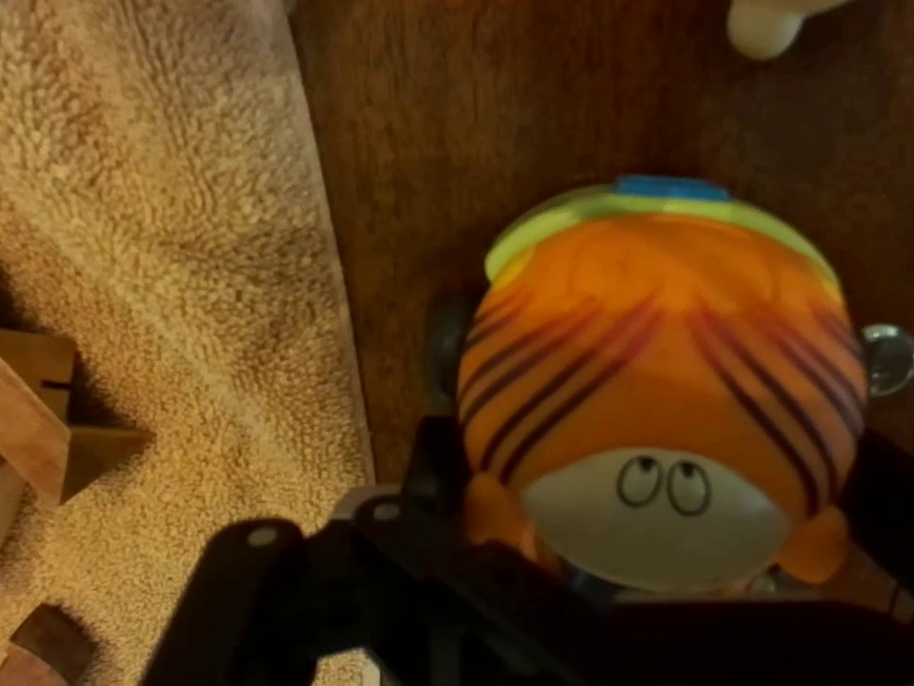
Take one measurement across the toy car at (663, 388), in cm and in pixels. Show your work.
Real size ≈ 7.3 cm
Opposite edges: (461, 360), (862, 416)
Size in the image = √((862 - 461)² + (416 - 360)²) = 405 px
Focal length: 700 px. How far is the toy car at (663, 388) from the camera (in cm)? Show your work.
Depth = focal length × real size / size in the image = 700 × 7.3 / 405 = 12.6 cm
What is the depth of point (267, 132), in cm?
15.5
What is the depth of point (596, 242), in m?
0.13
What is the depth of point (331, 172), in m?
0.16
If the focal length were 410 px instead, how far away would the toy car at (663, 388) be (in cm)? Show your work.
Depth = focal length × real size / size in the image = 410 × 7.3 / 405 = 7.4 cm
